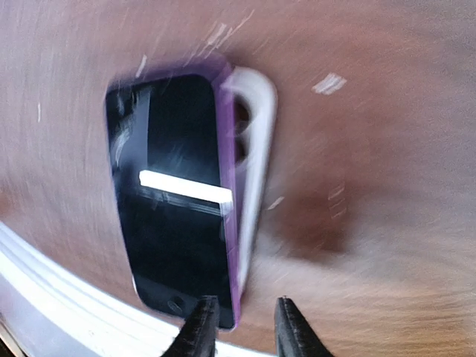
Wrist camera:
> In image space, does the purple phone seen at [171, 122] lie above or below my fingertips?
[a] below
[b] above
b
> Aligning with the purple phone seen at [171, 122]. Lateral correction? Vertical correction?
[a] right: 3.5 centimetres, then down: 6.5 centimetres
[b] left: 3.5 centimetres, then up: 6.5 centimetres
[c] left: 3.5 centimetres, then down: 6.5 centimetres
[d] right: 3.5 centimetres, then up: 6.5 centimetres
b
